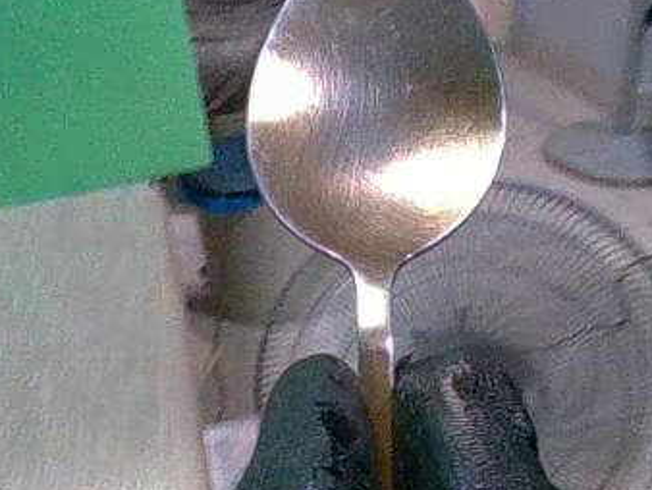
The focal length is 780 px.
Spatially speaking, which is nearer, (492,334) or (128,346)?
(128,346)

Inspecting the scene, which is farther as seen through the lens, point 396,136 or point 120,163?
point 120,163

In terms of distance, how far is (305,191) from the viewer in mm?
120

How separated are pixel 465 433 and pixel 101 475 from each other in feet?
0.706

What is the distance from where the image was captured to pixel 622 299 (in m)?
0.784

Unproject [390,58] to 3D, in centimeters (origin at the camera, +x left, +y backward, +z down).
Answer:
(-1.0, -12.2, -2.8)

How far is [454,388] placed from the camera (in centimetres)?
8.1

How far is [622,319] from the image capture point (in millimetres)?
782

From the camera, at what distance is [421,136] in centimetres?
11.9

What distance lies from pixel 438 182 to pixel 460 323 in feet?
2.320

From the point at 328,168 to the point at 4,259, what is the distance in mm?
312

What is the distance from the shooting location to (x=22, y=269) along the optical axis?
0.379 meters

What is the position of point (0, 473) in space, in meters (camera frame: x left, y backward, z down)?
(0.112, -0.263, 0.079)

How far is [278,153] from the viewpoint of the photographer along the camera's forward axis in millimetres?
122

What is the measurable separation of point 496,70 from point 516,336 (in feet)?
2.294

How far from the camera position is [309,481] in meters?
0.066
